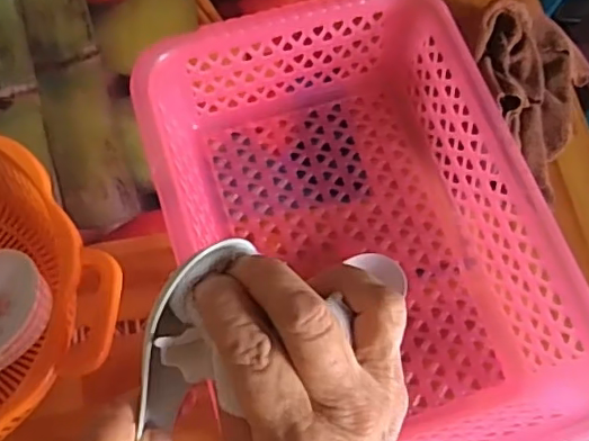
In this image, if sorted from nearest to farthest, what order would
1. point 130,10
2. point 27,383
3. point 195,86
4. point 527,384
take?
point 27,383, point 527,384, point 195,86, point 130,10

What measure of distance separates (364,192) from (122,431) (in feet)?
0.87

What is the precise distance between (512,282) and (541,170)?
97mm

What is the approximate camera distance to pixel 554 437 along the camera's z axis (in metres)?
0.33

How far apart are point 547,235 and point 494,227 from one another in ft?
0.15

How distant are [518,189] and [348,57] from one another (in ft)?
0.53

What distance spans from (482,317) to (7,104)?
0.38 m

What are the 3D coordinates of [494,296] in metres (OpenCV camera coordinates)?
(0.134, 0.051, 0.424)

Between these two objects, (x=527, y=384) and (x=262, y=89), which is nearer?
(x=527, y=384)

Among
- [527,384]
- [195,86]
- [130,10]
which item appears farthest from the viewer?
[130,10]

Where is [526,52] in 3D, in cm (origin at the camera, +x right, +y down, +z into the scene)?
(16.8, -12.2, 45.5)

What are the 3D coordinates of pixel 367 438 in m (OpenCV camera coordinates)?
(0.027, 0.079, 0.231)

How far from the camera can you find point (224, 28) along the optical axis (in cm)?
41.6

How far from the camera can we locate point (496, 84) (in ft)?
1.40

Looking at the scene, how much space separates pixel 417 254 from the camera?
1.445 feet

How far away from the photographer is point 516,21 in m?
0.46

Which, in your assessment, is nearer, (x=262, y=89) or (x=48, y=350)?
(x=48, y=350)

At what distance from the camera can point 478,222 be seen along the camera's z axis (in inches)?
16.75

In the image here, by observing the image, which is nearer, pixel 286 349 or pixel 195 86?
pixel 286 349

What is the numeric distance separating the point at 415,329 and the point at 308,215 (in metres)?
0.11

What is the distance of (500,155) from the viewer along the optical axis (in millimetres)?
391

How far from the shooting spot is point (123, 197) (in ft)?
1.49

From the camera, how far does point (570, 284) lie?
36.2 cm
